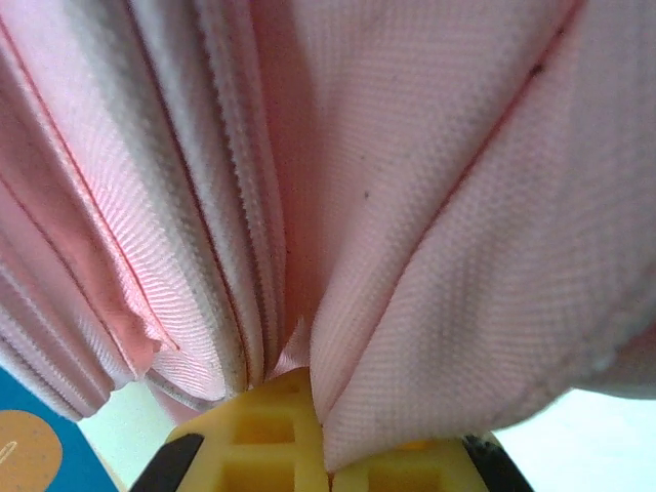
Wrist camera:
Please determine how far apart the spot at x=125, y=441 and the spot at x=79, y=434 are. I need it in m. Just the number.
0.077

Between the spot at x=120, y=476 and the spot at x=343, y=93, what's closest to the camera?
spot at x=343, y=93

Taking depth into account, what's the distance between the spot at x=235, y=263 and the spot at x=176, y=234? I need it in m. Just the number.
0.012

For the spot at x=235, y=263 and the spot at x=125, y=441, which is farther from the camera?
spot at x=125, y=441

